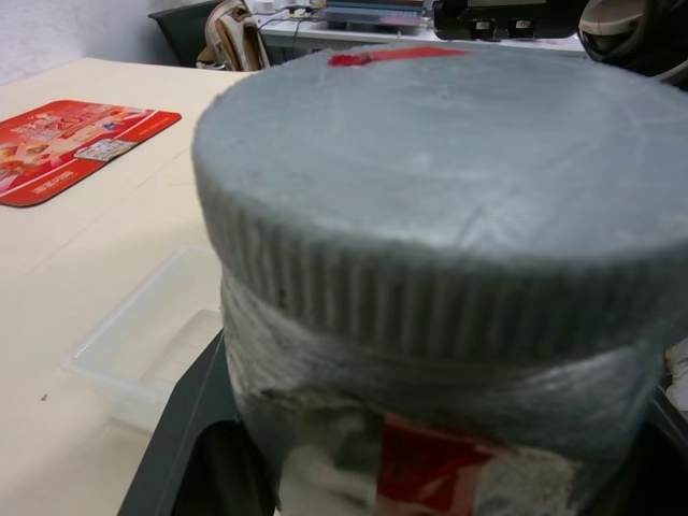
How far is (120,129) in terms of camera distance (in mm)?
556

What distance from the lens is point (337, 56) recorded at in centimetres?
6.9

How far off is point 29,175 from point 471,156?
0.532 metres

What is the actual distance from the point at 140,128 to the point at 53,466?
1.524 feet

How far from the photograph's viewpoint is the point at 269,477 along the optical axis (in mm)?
66

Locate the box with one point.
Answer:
(146, 345)

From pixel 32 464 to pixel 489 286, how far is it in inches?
10.11

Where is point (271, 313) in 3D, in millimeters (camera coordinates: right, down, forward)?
(-9, 7, 57)

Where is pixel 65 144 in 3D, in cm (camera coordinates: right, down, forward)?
(-33.8, -14.0, 51.4)

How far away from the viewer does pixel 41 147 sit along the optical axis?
50.4 cm

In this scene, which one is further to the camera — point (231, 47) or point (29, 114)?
point (231, 47)

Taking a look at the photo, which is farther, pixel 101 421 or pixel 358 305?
pixel 101 421

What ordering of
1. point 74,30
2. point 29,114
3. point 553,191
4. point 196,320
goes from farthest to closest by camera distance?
1. point 74,30
2. point 29,114
3. point 196,320
4. point 553,191

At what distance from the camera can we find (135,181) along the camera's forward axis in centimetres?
44.6

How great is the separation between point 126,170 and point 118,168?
12mm

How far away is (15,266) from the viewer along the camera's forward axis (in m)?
0.331

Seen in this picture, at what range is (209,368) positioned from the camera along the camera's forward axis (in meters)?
0.070

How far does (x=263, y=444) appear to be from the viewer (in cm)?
6.3
